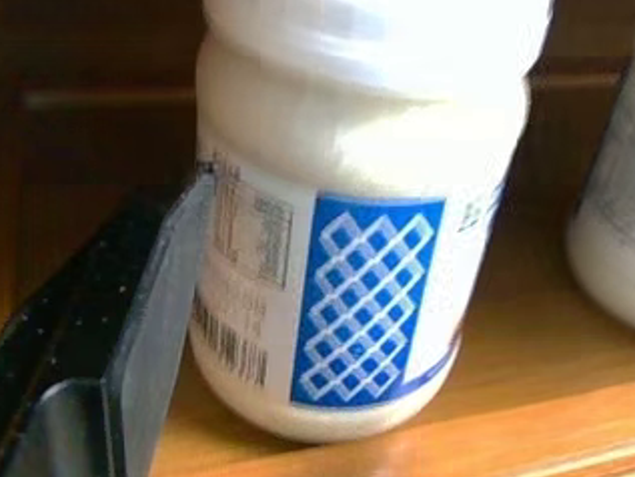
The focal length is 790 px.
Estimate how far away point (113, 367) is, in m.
0.07
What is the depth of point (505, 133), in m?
0.14
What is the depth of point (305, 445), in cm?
16.3
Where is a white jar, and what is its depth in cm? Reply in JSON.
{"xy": [361, 165], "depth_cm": 12.7}
